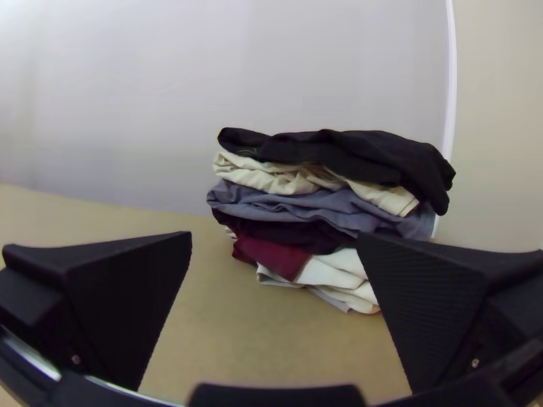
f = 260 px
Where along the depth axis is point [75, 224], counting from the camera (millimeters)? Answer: Approximately 432 mm.
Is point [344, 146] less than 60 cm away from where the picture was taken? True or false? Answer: True.
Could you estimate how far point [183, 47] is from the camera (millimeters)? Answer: Approximately 521 mm.
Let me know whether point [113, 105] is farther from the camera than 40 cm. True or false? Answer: True.
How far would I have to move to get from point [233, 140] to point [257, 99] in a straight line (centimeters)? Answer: Approximately 25.9 cm.
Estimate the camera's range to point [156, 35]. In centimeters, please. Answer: Approximately 50.3 cm.
